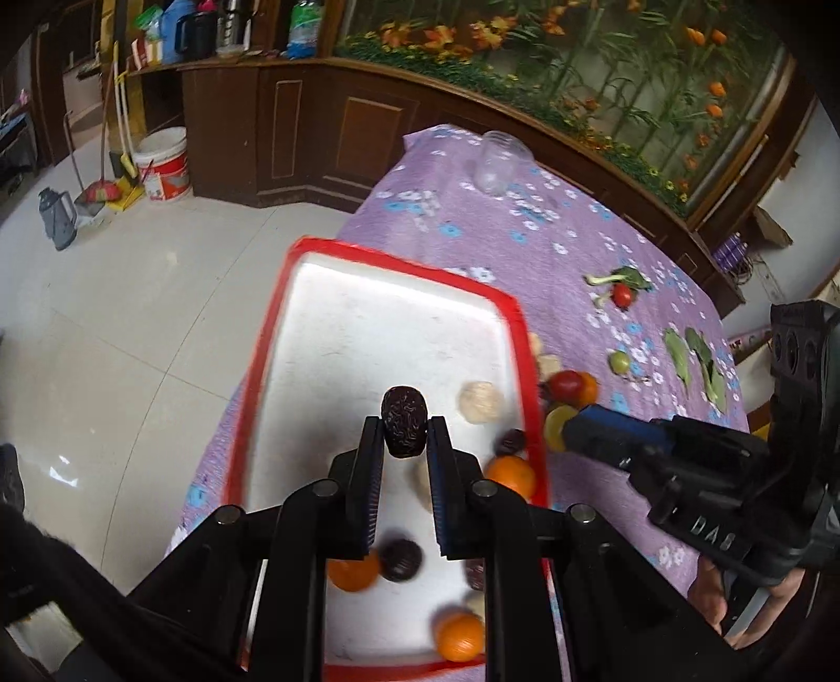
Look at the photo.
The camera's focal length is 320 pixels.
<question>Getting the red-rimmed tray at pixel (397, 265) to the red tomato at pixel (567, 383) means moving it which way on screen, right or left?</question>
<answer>right</answer>
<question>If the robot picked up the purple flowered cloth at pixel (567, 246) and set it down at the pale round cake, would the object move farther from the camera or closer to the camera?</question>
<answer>closer</answer>
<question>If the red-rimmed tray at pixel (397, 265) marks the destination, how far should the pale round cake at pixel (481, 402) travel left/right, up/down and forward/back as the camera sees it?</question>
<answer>6.1 cm left, then 10.7 cm up, then 3.6 cm forward</answer>
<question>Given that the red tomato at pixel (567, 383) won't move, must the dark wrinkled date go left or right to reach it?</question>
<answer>right</answer>
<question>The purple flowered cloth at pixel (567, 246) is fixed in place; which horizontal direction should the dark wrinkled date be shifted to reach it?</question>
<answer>right</answer>
